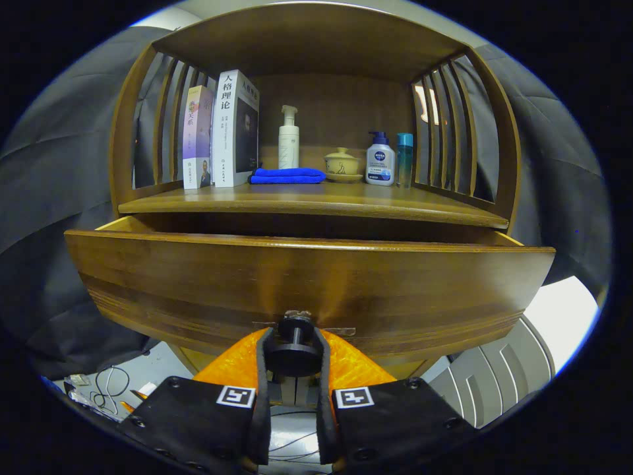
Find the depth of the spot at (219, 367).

roughly 7.6 cm

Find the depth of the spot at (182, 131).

roughly 28.9 cm

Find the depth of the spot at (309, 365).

roughly 9.6 cm

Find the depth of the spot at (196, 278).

roughly 12.1 cm

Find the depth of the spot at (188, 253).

roughly 11.5 cm

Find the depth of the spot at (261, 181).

roughly 35.9 cm

